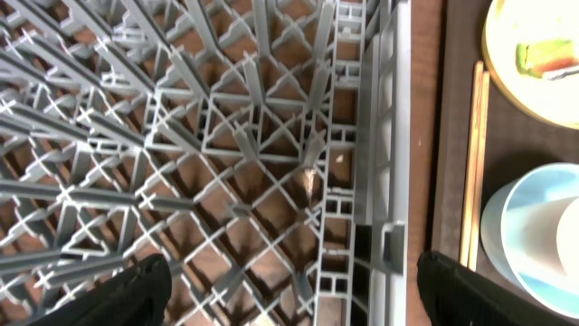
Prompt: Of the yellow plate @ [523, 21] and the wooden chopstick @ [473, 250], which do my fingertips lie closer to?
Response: The wooden chopstick.

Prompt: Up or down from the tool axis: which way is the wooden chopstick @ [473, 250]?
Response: Down.

